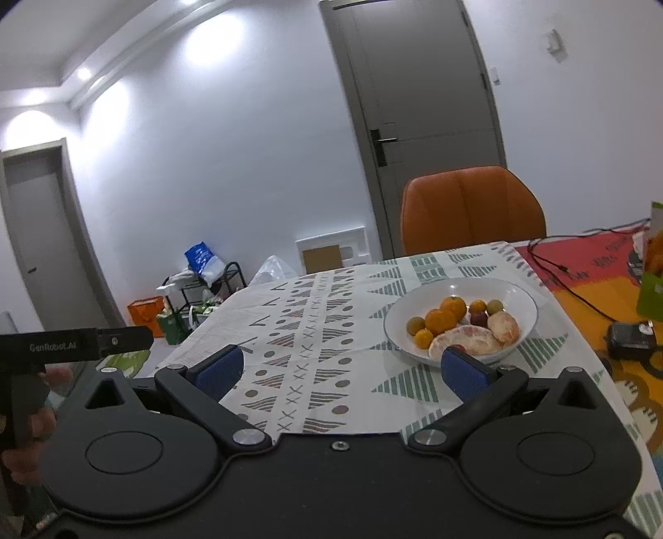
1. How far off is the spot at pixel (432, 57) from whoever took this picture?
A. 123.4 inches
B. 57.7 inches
B
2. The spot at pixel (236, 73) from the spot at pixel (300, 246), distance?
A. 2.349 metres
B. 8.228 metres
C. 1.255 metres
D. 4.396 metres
C
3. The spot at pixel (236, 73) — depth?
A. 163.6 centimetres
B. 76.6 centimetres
A
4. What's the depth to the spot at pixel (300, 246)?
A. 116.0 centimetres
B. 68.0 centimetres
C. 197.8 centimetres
C
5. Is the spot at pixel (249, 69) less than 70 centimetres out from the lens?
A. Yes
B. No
B
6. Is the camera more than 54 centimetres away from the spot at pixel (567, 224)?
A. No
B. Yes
B
